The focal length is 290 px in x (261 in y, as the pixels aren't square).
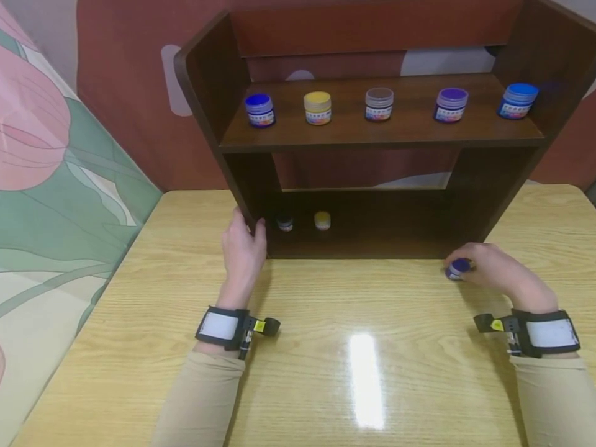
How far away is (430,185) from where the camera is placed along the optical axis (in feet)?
2.226

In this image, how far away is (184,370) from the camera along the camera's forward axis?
1.273ft

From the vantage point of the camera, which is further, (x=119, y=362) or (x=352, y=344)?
(x=119, y=362)

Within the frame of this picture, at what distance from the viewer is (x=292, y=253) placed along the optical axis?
0.599 m

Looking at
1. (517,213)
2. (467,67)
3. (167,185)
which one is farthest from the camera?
(167,185)

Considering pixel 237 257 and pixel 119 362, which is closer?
pixel 237 257

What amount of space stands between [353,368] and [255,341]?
16.6 centimetres

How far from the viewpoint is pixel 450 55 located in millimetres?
430

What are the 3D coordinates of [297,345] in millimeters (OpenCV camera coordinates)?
(0, 218, 473)

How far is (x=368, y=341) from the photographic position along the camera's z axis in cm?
45.6

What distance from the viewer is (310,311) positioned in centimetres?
50.5

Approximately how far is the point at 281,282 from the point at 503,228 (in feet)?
1.528

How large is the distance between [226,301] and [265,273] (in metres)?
0.150

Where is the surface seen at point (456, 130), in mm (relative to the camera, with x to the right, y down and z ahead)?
(194, -127, 341)

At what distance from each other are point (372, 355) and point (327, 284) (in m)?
0.152

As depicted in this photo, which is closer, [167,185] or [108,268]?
[108,268]

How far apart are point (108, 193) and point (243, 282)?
1.286 feet

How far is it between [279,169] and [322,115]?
292mm

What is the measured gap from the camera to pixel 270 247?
607 mm

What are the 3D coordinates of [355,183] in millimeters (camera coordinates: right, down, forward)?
(138, -106, 686)

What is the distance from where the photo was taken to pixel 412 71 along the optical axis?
456 millimetres

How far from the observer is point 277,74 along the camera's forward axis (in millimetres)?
491

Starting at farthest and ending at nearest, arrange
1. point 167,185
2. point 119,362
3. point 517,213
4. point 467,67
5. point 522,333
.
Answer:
point 167,185 → point 517,213 → point 119,362 → point 467,67 → point 522,333
